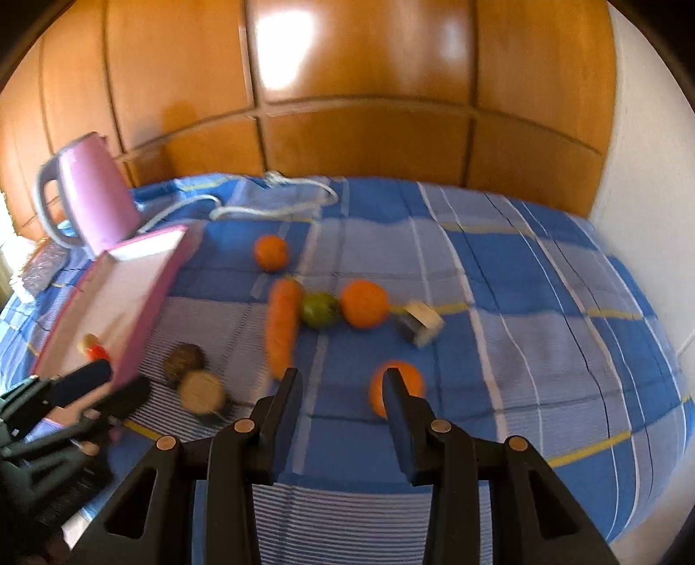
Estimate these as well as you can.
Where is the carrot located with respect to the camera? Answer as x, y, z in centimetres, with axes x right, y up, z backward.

(-4.8, 0.9, -22.6)

